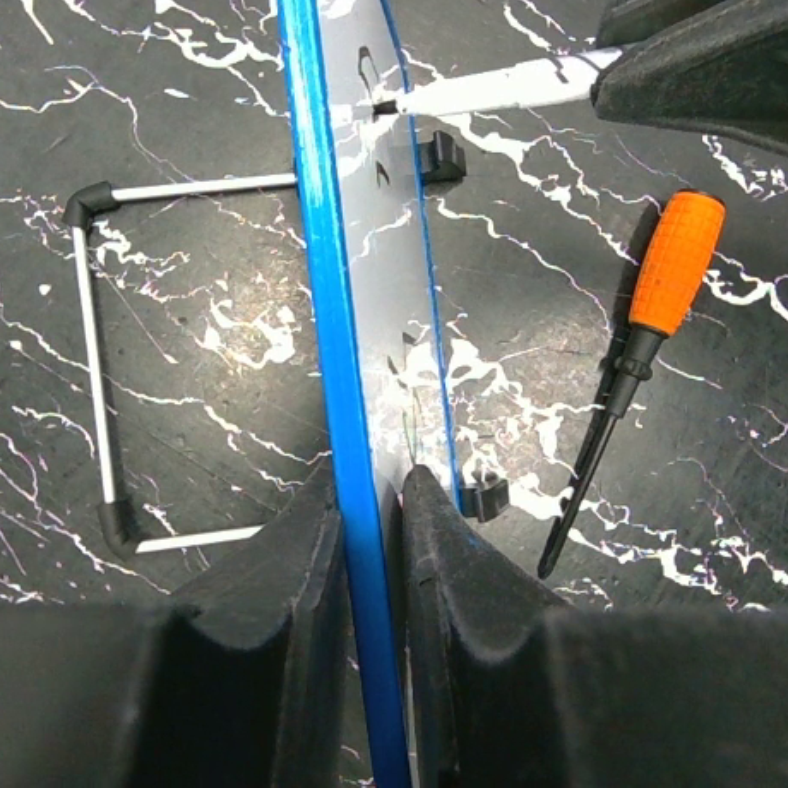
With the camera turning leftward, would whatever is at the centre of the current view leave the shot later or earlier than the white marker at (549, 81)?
later
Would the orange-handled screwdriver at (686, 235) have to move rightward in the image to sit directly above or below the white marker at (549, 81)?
no
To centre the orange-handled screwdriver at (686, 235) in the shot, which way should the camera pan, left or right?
right
